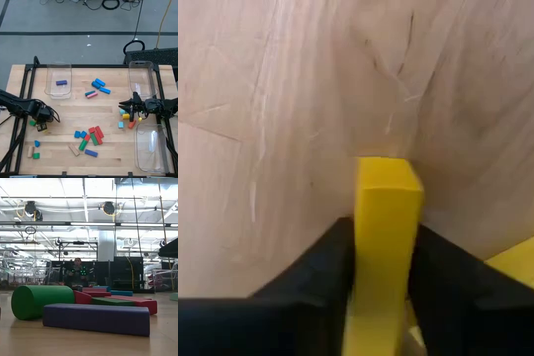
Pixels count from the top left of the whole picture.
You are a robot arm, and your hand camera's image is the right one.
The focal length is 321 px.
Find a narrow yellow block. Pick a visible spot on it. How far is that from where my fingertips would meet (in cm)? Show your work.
Where the fingertips would meet: at (373, 237), depth ≈ 11.0 cm
Narrow yellow block: at (383, 237), depth ≈ 7.9 cm
Ahead = object depth − fingertip depth = 7.9 − 11.0 = -3.1 cm
Right of the fingertips ≈ 0.0 cm
Down from the fingertips ≈ -0.5 cm
Straight-line distance = √(ahead² + right² + down²) = √((-3.1)² + 0.0² + (-0.5)²) = 3.1 cm
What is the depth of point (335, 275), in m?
0.068
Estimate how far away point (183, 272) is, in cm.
10.9
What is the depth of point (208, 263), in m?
0.107
